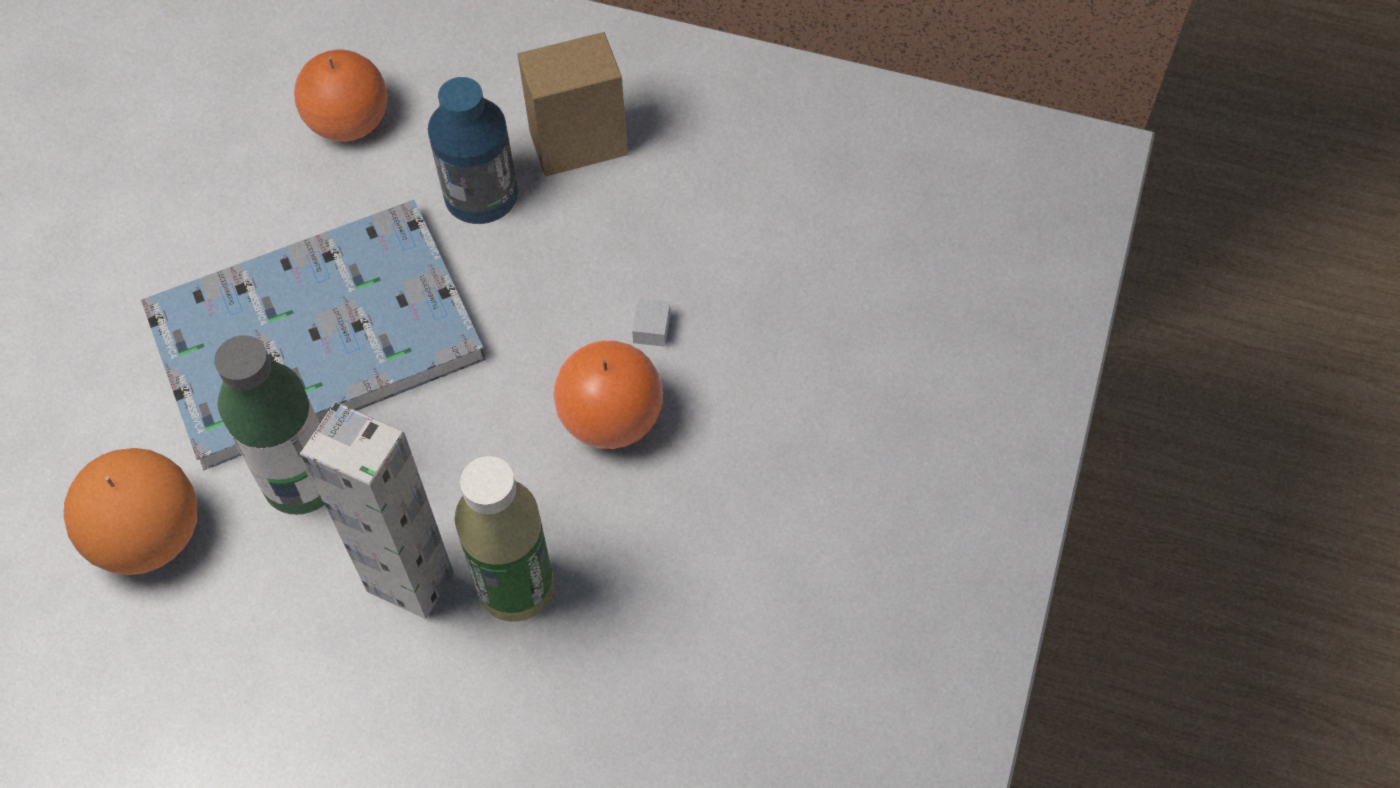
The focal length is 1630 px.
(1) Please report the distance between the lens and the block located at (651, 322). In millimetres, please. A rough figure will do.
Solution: 1122
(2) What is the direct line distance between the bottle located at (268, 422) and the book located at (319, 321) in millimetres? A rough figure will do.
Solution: 169
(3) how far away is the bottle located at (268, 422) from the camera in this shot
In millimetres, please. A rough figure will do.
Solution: 969
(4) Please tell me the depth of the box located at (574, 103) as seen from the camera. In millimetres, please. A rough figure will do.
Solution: 1143
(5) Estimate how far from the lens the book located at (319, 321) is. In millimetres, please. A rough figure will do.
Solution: 1123
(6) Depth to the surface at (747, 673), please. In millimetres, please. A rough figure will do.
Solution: 1014
